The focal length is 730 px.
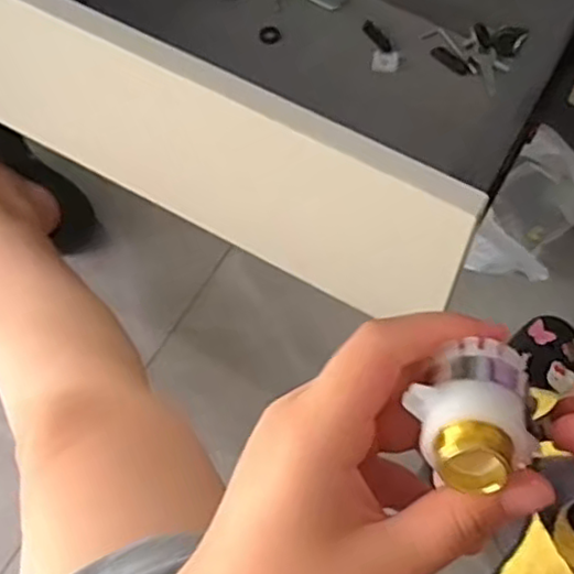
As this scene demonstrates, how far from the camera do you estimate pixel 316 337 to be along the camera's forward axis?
82.9 cm

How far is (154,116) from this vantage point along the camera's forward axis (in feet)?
2.213

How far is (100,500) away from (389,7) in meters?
0.512

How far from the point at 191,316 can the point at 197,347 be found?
0.038 metres

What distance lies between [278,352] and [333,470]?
64.5 centimetres

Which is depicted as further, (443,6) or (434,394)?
(443,6)

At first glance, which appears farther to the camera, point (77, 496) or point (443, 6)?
point (443, 6)

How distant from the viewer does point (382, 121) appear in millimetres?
676

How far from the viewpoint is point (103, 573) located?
0.464 m

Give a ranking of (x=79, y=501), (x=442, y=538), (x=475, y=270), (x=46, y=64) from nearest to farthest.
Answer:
1. (x=442, y=538)
2. (x=79, y=501)
3. (x=46, y=64)
4. (x=475, y=270)

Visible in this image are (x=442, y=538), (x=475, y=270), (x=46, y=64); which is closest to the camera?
(x=442, y=538)

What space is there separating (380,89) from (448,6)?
0.108 m

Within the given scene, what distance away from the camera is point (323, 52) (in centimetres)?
68.1

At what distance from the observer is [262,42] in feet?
2.262

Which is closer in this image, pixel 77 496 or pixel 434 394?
pixel 434 394

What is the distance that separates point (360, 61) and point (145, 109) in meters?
0.203

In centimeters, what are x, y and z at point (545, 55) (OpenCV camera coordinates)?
(22.5, -20.1, 61.9)

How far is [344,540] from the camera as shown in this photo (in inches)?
8.04

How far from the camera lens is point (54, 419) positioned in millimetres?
566

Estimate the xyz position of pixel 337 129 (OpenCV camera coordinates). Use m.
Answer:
(0.031, -0.094, 0.433)

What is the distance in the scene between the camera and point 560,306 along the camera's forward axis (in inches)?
35.28

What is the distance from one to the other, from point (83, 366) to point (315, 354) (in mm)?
282

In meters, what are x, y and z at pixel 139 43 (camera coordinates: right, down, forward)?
(-0.093, -0.155, 0.468)
